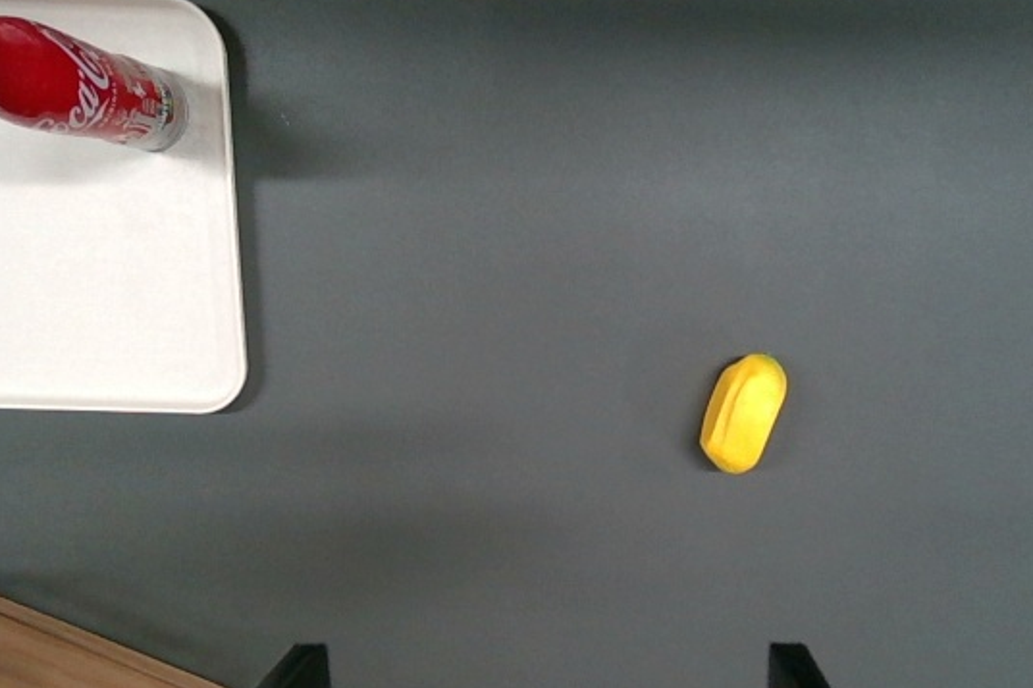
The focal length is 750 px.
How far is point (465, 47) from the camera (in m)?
0.47
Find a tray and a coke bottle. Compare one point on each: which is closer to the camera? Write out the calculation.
Tray: at (97, 307), depth ~ 50.3 cm
Coke bottle: at (68, 81), depth ~ 36.7 cm
Depths: 36.7 < 50.3
Answer: coke bottle
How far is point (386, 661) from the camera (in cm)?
57.6
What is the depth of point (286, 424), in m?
0.53
